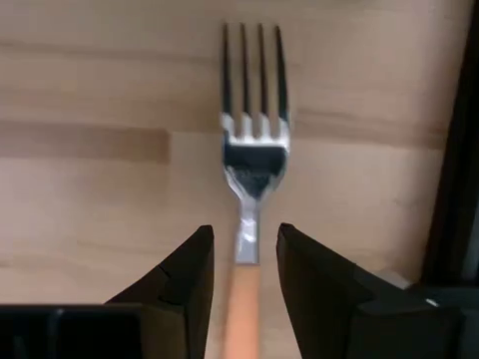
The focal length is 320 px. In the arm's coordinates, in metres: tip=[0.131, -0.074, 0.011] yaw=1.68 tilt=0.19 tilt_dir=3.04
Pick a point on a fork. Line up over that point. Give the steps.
Fork: pixel (254, 154)
Spot straight below the gripper: (241, 218)
Gap right in the image ≈ 0.004 m
Gap up in the image ≈ 0.027 m
Image right, in the arm's axes = (cos(yaw), sin(yaw)) = (cos(1.68), sin(1.68)) = (-0.109, 0.994)
Image up, in the arm's axes = (-sin(yaw), cos(yaw)) = (-0.994, -0.109)
Move = gap right × image right + gap up × image up = 0.004 × (-0.109, 0.994) + 0.027 × (-0.994, -0.109) = (-0.027, 0.001) m
New position = tip + move = (0.131, -0.074) + (-0.027, 0.001) = (0.104, -0.073) m
Length of the move = √((-0.027)² + 0.001²) = 0.027 m
Lined up before the move (within 0.02 m)? 0.027 ≥ 0.02, so no
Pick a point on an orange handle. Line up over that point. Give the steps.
Orange handle: pixel (241, 343)
Spot straight below the gripper: (241, 218)
Gap right in the image ≈ 0.002 m
Gap up in the image ≈ -0.058 m
Image right, in the arm's axes = (cos(yaw), sin(yaw)) = (cos(1.68), sin(1.68)) = (-0.109, 0.994)
Image up, in the arm's axes = (-sin(yaw), cos(yaw)) = (-0.994, -0.109)
Move = gap right × image right + gap up × image up = 0.002 × (-0.109, 0.994) + (-0.058) × (-0.994, -0.109) = (0.057, 0.008) m
New position = tip + move = (0.131, -0.074) + (0.057, 0.008) = (0.188, -0.066) m
Length of the move = √(0.057² + 0.008²) = 0.058 m
Lined up before the move (within 0.02 m)? 0.058 ≥ 0.02, so no
